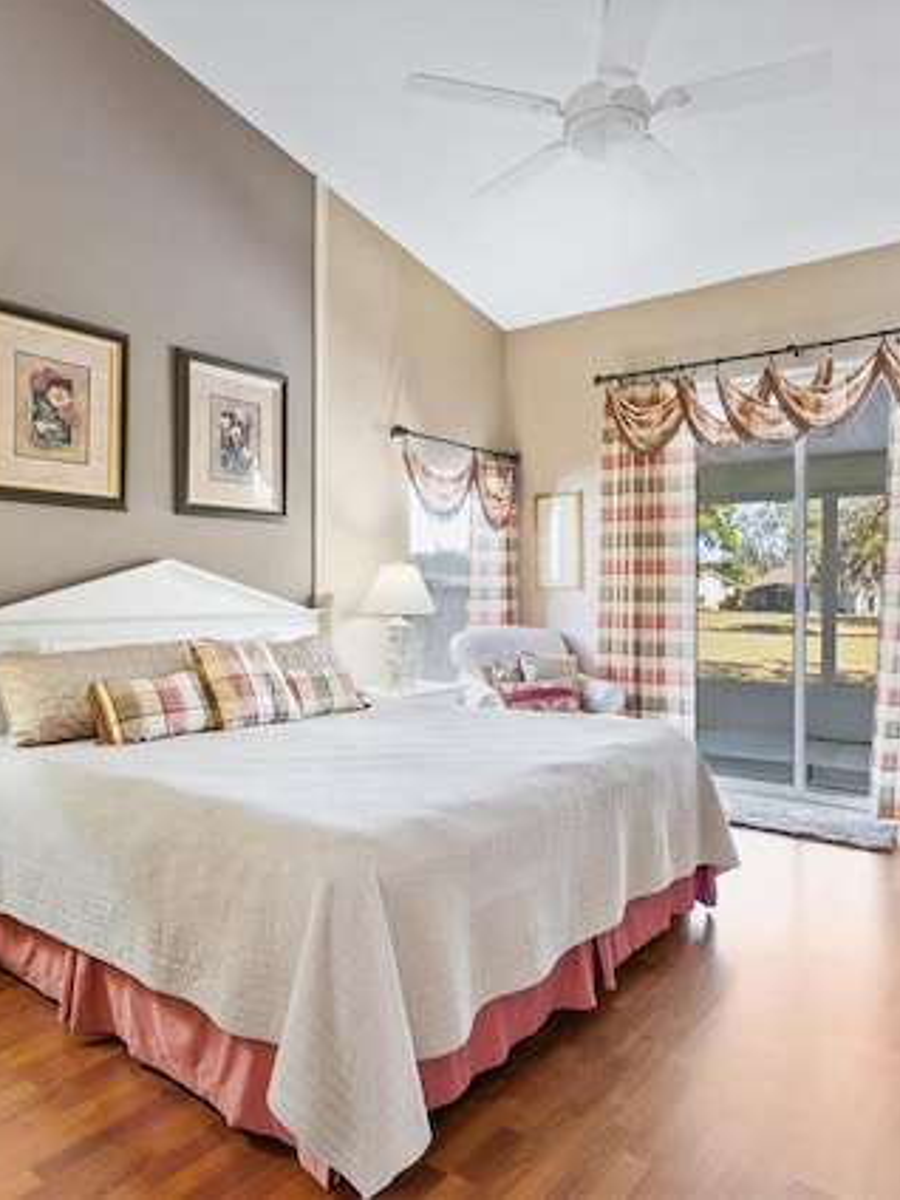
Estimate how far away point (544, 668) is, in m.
5.03
